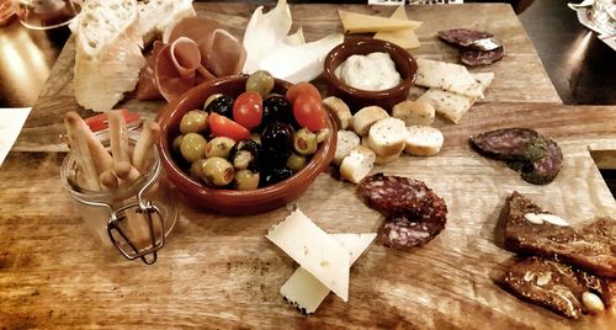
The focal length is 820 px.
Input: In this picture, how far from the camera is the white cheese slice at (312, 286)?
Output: 530 millimetres
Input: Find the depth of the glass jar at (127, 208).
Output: 499 millimetres
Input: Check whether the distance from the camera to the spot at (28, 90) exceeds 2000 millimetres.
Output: no
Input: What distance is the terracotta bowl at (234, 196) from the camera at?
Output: 545 millimetres
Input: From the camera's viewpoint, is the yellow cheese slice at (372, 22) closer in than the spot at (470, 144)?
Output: no
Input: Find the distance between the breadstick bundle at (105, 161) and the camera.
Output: 511 millimetres
